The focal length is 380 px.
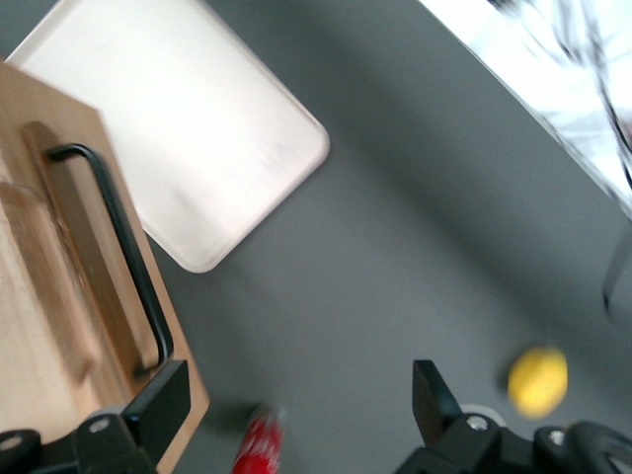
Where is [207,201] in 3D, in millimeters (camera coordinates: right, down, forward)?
(-156, -49, 526)

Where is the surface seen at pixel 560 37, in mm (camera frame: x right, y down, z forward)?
(325, -272, 511)

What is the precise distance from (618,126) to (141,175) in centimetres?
66.3

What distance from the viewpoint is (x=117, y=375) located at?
0.564 feet

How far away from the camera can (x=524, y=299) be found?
53.9cm

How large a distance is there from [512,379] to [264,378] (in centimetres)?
35.2

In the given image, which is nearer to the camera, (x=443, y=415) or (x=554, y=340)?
(x=443, y=415)

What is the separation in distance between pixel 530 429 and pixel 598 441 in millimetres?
579

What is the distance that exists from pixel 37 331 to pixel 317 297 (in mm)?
405

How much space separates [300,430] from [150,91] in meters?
0.521

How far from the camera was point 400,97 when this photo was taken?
0.515 m

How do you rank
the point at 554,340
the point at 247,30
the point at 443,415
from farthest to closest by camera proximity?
the point at 554,340, the point at 247,30, the point at 443,415

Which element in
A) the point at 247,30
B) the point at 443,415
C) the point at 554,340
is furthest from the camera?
the point at 554,340

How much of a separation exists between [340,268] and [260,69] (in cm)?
29.1

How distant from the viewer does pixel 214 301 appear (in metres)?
0.539

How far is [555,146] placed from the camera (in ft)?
1.715

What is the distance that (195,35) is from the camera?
505mm

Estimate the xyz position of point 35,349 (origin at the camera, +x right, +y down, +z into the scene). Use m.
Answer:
(-0.113, 0.044, 0.150)

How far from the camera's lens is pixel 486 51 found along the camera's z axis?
51.1 centimetres

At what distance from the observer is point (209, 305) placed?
54.0cm

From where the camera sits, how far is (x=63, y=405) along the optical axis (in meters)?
0.148
